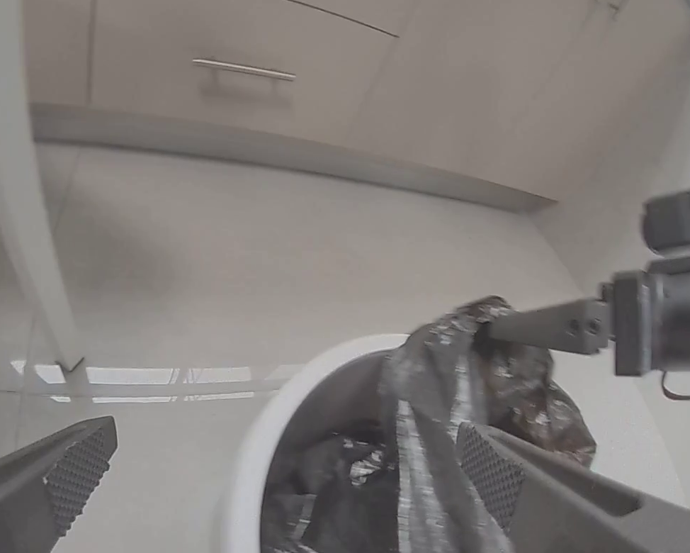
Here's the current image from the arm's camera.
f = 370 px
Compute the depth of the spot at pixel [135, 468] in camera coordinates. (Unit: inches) 12.6
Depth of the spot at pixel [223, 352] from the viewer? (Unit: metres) 0.448
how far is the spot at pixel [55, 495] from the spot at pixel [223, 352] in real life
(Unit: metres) 0.403
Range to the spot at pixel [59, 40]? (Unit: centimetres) 34.6
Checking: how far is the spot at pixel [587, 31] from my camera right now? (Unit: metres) 0.594
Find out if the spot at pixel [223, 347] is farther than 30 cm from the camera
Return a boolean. true
